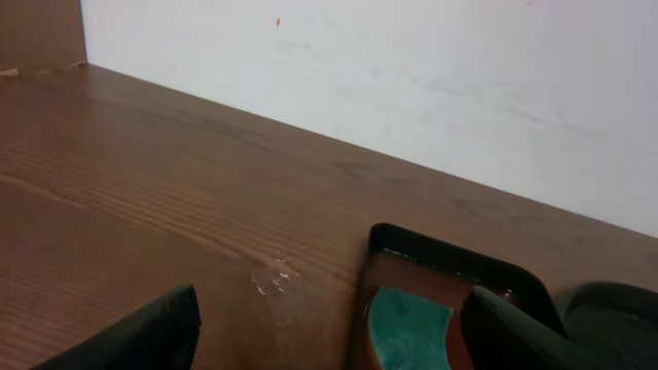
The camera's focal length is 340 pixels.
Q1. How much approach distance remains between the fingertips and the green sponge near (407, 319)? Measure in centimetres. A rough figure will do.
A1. About 12 centimetres, forward only.

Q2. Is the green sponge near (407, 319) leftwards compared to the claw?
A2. Nope

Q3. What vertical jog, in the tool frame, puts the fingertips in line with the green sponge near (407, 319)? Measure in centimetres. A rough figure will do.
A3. You'd move 14 centimetres down.

